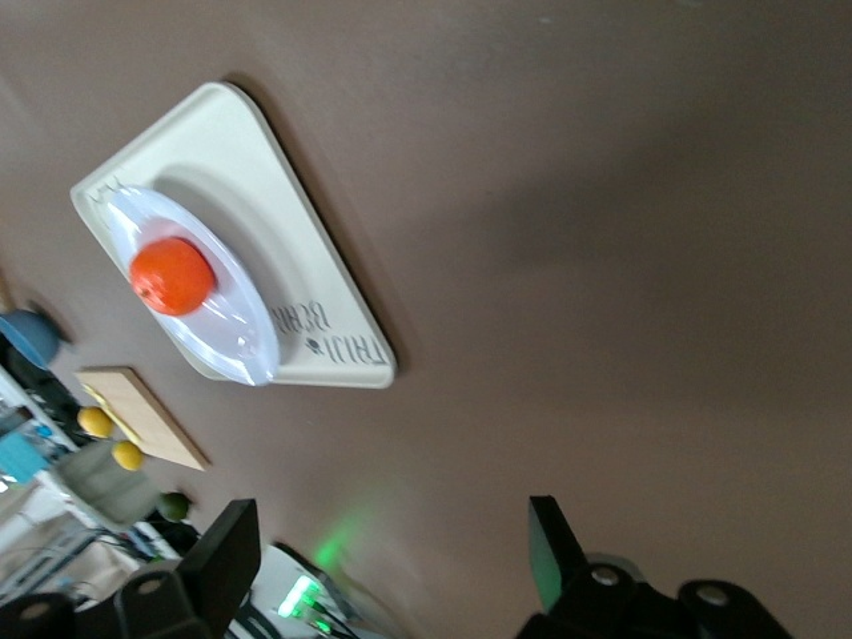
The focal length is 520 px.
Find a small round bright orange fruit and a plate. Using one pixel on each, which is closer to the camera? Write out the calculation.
Small round bright orange fruit: at (173, 278), depth ≈ 47.7 cm
Plate: at (229, 333), depth ≈ 55.7 cm
Comparison: 47.7 < 55.7
Closer to the camera: small round bright orange fruit
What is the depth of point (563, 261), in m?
0.290
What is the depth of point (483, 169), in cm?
28.3
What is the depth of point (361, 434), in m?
0.554
